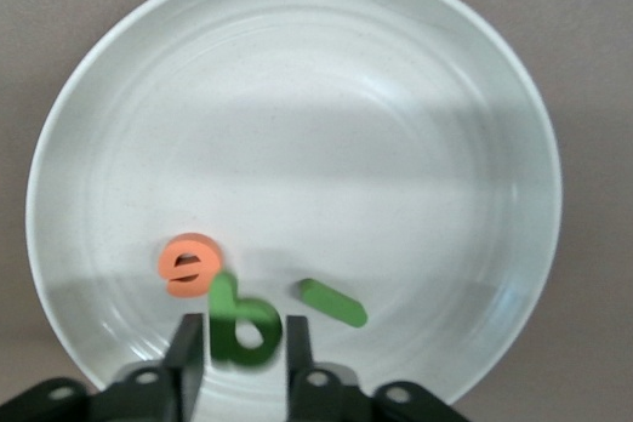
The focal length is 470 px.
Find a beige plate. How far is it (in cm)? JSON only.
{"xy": [371, 124], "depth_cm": 18.5}
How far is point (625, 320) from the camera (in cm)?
22.2
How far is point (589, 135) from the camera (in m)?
0.198
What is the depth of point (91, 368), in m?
0.180
